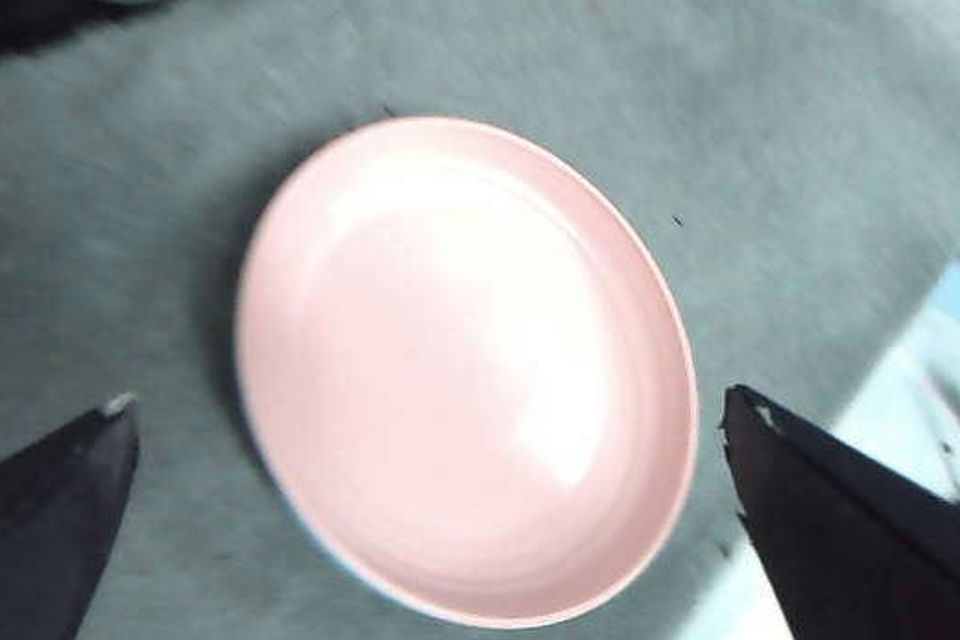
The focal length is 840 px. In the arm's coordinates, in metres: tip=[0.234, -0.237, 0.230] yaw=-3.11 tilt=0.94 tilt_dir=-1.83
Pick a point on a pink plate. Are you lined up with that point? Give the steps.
Pink plate: pixel (466, 362)
Where the gripper would land if lowered vertically: (222, 586)
Offset right in the image: about 0.091 m
Offset up in the image: about 0.089 m
Image right, in the arm's axes = (cos(yaw), sin(yaw)) = (cos(-3.11), sin(-3.11)) = (-1.000, -0.032)
Image up, in the arm's axes = (-sin(yaw), cos(yaw)) = (0.032, -1.000)
Move = offset right * image right + offset up * image up = 0.091 * (-1.000, -0.032) + 0.089 * (0.032, -1.000) = (-0.088, -0.092) m
Goal = tip + move = (0.234, -0.237) + (-0.088, -0.092) = (0.146, -0.329) m
Distance to move = sqrt((-0.088)^2 + (-0.092)^2) = 0.127 m
Lined up (within 0.02 m)? 0.127 >= 0.02, so no
